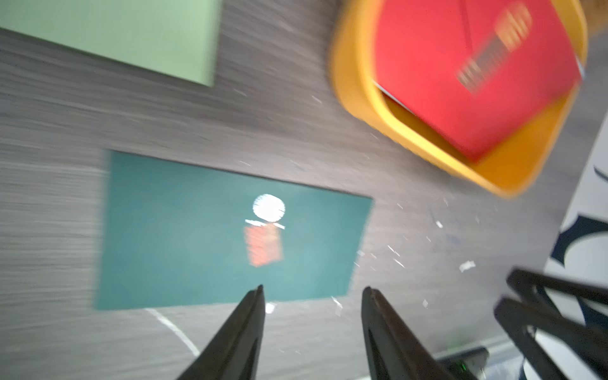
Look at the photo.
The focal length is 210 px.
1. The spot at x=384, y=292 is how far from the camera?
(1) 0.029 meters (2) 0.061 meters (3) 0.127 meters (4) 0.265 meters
4
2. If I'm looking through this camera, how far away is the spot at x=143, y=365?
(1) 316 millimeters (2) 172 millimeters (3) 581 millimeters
2
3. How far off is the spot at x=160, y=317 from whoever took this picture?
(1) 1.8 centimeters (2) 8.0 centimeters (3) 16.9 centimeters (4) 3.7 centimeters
3
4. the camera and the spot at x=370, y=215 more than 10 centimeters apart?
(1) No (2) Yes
2
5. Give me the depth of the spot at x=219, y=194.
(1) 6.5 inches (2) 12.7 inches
1
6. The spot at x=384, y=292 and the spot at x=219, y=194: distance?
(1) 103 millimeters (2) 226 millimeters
2
